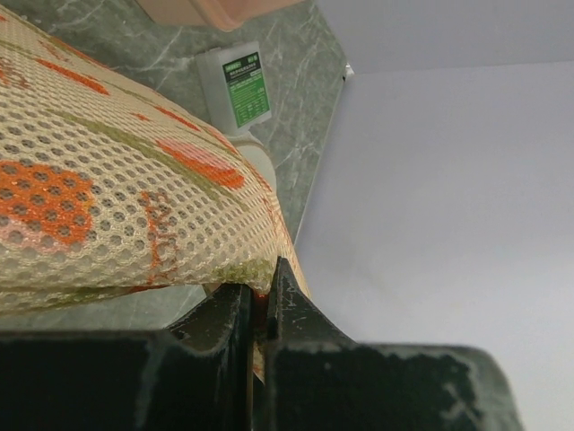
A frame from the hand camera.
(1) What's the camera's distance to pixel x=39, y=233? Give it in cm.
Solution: 6.6 cm
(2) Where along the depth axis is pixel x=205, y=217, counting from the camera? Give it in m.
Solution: 0.097 m
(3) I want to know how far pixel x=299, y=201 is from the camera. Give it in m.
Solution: 0.742 m
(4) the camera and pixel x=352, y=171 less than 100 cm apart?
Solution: yes
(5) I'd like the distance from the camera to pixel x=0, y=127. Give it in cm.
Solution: 7.2 cm
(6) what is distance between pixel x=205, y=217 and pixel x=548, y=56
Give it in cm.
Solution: 78.4 cm
